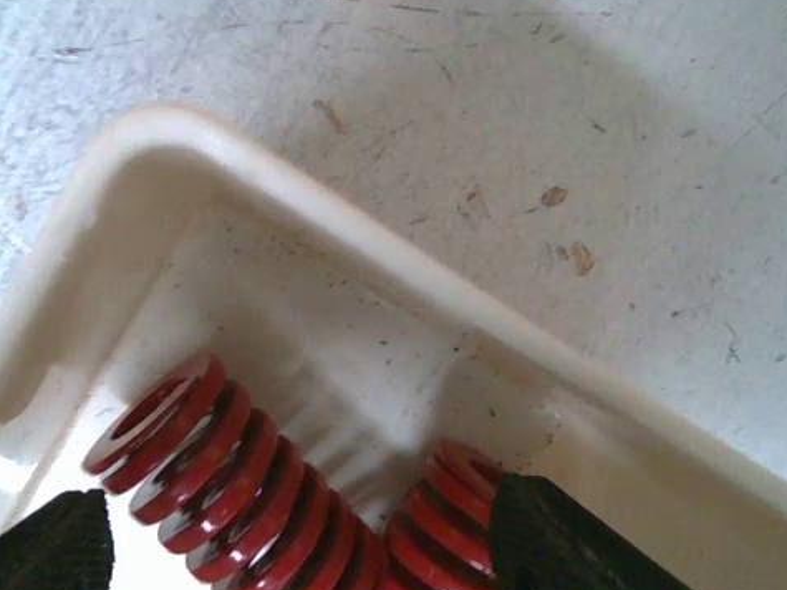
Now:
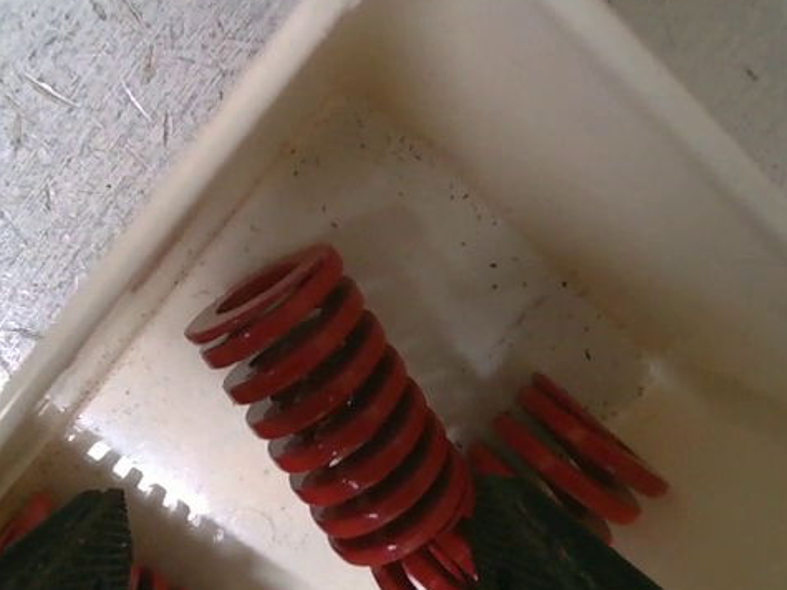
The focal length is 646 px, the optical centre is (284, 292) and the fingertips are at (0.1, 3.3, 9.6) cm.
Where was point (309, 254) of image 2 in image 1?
[193, 365]
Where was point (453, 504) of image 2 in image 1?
[368, 588]
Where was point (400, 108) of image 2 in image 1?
[260, 215]
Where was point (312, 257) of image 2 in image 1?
[194, 370]
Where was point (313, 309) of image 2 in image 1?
[201, 418]
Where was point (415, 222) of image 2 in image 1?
[299, 313]
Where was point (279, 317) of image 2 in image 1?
[165, 438]
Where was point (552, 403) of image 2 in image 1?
[452, 478]
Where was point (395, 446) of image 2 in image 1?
[303, 538]
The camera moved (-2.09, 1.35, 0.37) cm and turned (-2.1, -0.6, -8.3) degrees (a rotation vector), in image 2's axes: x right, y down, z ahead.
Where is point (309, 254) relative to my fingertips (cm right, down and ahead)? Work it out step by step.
Match in image 1: (193, 365)
Lens distortion: small
With the camera's turn undone = (193, 365) rotated by (2.1, 0.6, 8.3) degrees = (192, 328)
Disparity in x = 192 - 309 = -117 px
Pixels from centre = 192 - 284 = -92 px
Depth = (focal length × move right - pixels from centre × move ahead) / disparity = (646 × (-2.09) - (-92) × 0.37) / (-117) = (-1350.14 - (-34.04)) / (-117) = -1316.1 / (-117) = 11.2 cm
Right of the camera = (x - centre x) × depth / focal length = (309 - 284) × 11.2 / 646 = 0.4 cm
Down from the camera = (y - centre y) × depth / focal length = (254 - 292) × 11.2 / 646 = -0.7 cm
From the fingertips = (right, down, depth) - fingertips = (0.4, -0.7, 11.2) - (0.1, 3.3, 9.6) = (0.3, -4.0, 1.6) cm
Would the fingertips close on that exact spot? no
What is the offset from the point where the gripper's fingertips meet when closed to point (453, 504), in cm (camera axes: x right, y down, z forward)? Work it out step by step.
Match in image 1: (368, 588)
Lens distortion: small
With the camera's turn undone = (368, 588) rotated by (2.1, 0.6, 8.3) degrees = (332, 569)
Disparity in x = 332 - 453 = -121 px
Pixels from centre = 332 - 284 = 48 px
Depth = (focal length × move right - pixels from centre × move ahead) / disparity = (646 × (-2.09) - 48 × 0.37) / (-121) = (-1350.14 - 17.76) / (-121) = -1367.9 / (-121) = 11.3 cm
Right of the camera = (x - centre x) × depth / focal length = (453 - 284) × 11.3 / 646 = 3.0 cm
Down from the camera = (y - centre y) × depth / focal length = (504 - 292) × 11.3 / 646 = 3.7 cm
From the fingertips = (right, down, depth) - fingertips = (3.0, 3.7, 11.3) - (0.1, 3.3, 9.6) = (2.9, 0.4, 1.7) cm
Would the fingertips close on that exact spot? maybe
